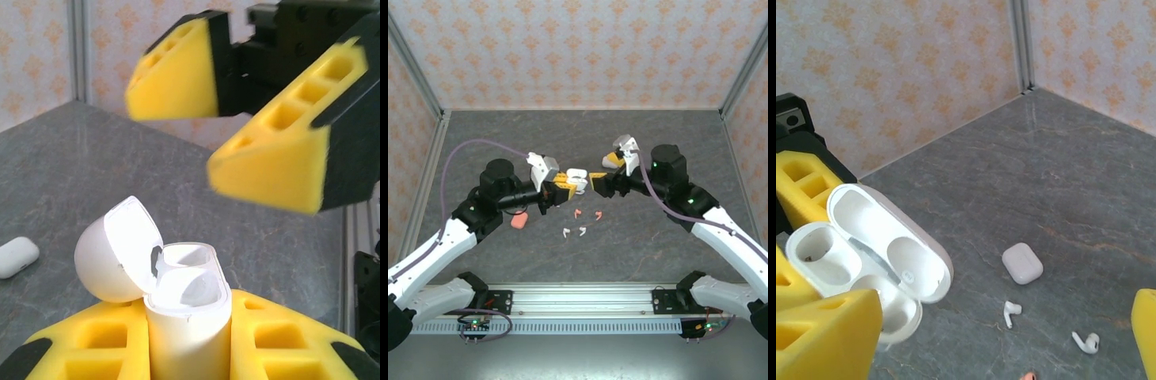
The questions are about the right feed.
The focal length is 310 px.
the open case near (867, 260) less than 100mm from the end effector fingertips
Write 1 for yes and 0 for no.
1
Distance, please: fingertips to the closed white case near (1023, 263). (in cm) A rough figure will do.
about 34cm
